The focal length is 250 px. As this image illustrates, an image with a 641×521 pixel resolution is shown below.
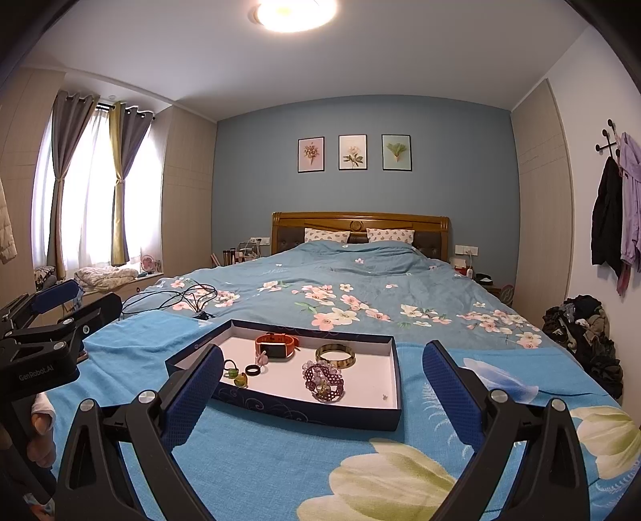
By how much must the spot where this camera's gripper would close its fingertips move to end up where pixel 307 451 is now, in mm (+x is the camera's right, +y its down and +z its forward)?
(-15, 128, 63)

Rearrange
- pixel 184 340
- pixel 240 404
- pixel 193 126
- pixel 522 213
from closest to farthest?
pixel 240 404 → pixel 184 340 → pixel 522 213 → pixel 193 126

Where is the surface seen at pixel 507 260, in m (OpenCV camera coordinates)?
(1.940, -0.180, 2.026)

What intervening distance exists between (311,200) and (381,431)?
8.165 ft

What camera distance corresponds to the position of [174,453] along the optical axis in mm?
157

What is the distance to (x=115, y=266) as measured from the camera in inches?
72.98

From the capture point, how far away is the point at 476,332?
2.062ft

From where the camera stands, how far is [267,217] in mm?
2672

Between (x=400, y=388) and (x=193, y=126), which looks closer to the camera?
(x=400, y=388)

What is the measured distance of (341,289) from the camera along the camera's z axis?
1.021 meters

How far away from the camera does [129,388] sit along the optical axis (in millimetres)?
231

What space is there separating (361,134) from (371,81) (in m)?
0.601

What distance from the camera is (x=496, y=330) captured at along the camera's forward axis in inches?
24.99

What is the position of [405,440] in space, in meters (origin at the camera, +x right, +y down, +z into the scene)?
(0.084, 0.164, 0.198)

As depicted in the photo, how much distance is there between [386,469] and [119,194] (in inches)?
111.93

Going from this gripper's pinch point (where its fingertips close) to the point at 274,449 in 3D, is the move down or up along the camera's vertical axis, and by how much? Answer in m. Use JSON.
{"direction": "down", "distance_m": 0.127}

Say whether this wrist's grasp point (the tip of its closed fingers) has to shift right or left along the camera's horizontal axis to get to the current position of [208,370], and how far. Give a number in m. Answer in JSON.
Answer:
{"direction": "left", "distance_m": 0.049}

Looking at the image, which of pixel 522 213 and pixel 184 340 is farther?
pixel 522 213

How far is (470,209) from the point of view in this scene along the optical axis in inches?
81.18

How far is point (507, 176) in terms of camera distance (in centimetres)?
185.7

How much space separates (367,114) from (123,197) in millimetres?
2691

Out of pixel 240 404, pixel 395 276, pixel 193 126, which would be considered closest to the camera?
pixel 240 404

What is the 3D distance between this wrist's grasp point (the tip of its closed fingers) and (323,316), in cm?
56.3

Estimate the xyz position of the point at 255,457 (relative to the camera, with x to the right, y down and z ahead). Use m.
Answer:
(-0.061, 0.167, 0.177)

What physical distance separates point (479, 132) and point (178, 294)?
293.9cm

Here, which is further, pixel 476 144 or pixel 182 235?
pixel 182 235

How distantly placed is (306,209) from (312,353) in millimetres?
2308
